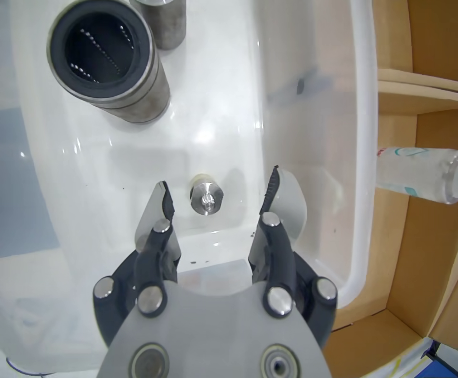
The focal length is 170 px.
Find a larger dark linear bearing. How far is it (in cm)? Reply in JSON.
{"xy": [102, 53], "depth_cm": 10.1}
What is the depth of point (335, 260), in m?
0.104
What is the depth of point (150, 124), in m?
0.150
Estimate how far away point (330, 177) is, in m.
0.099
